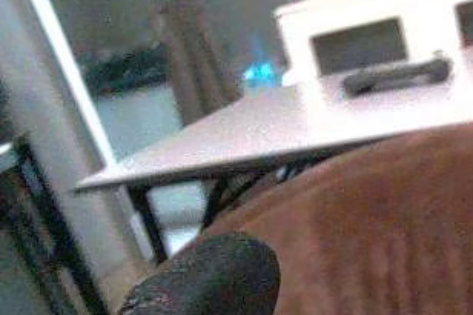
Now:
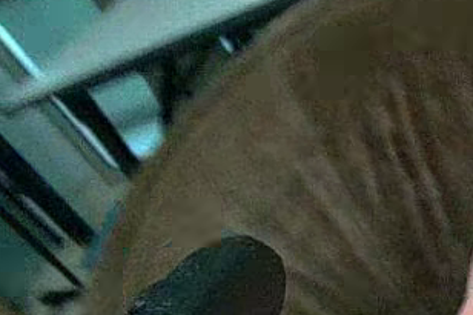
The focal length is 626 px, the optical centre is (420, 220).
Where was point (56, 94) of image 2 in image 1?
[121, 184]
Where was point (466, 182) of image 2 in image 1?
out of view
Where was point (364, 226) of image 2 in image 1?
out of view
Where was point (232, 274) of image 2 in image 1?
on the gripper
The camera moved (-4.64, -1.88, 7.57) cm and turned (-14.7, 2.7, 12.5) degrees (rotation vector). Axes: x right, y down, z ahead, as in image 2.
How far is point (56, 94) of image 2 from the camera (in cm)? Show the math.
Same point in image 1: (121, 184)
Lens distortion: small
With the camera's turn undone = (121, 184) rotated by (14.7, -2.7, -12.5) degrees = (54, 90)
Shift in y = 90 - 94 = -4 px, too small to triangulate
Depth ≈ 82.2 cm
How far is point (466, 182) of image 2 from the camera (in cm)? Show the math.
Same point in image 1: out of view, so can't triangulate
Depth ≈ 59.9 cm
